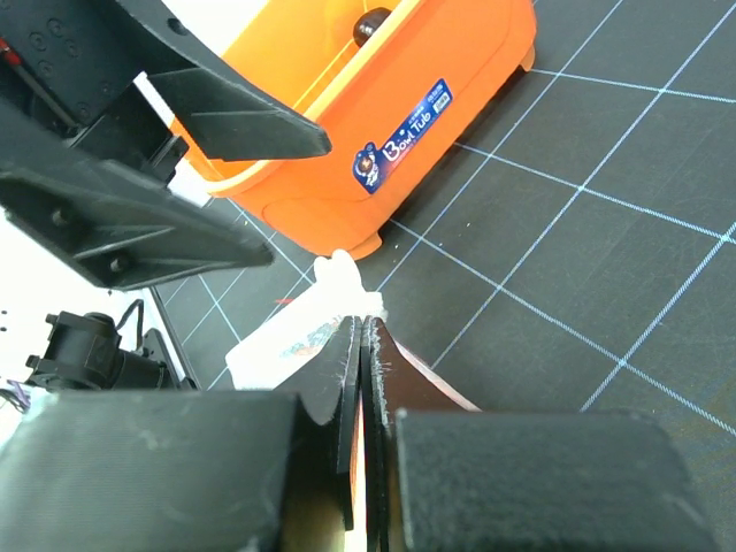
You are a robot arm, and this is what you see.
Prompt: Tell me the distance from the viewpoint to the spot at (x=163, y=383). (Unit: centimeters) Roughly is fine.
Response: 55

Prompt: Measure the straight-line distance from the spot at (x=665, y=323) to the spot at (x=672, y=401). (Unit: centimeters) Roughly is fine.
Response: 5

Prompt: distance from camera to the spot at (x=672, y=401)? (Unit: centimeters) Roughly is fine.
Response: 27

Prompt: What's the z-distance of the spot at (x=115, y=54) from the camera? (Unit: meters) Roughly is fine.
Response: 0.19

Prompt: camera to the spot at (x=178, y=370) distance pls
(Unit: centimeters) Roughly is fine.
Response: 56

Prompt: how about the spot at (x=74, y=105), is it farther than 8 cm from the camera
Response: Yes.

